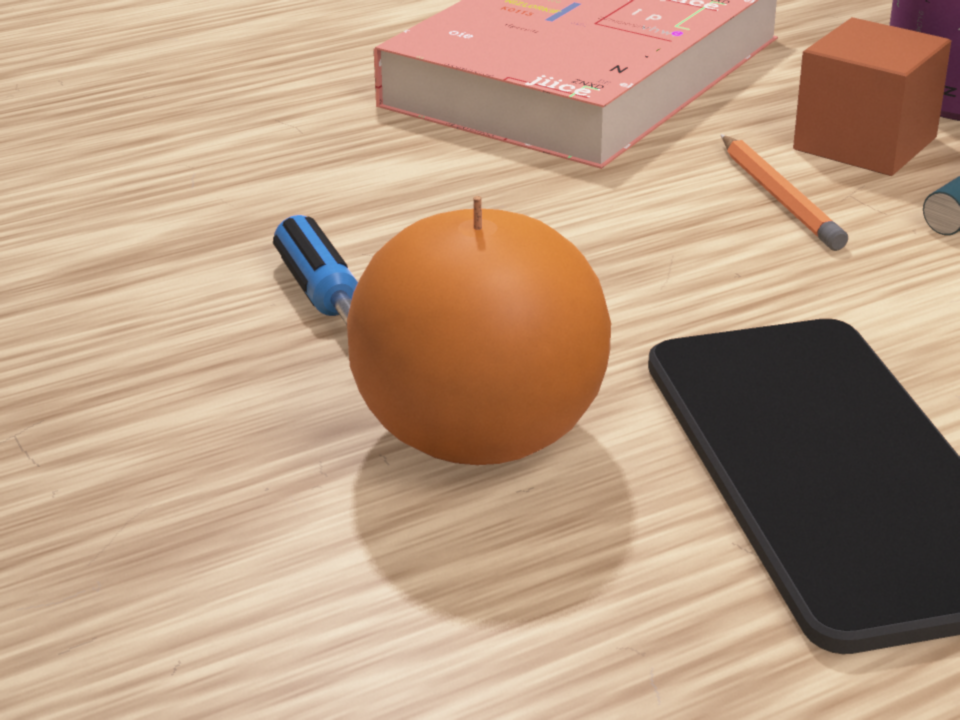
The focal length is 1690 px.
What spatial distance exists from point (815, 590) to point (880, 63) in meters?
0.294

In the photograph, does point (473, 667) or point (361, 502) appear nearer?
point (473, 667)

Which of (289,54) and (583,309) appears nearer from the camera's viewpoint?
(583,309)

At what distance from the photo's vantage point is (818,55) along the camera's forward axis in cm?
69.7

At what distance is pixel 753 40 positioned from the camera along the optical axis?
0.811 m

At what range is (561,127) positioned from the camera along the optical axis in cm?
71.6

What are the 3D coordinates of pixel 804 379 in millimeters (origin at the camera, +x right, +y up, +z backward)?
(108, -6, -560)

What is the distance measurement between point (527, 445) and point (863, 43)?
291mm

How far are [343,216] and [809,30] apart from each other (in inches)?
11.53

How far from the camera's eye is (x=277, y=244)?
63.3cm

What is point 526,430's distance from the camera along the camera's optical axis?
1.649 ft

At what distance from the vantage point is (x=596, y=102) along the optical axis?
69.9 cm

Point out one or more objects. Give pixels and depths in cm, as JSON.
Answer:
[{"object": "pencil", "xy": [787, 194], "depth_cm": 67.5}, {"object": "screwdriver", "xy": [315, 265], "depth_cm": 60.7}]

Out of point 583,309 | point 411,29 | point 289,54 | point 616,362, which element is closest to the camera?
point 583,309

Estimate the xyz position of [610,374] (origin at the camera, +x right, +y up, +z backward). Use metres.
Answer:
(0.045, -0.005, -0.578)

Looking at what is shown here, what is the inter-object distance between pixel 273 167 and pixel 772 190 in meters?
0.209

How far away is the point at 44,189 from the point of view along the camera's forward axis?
70.0 cm

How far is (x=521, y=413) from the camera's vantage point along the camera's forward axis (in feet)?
1.630
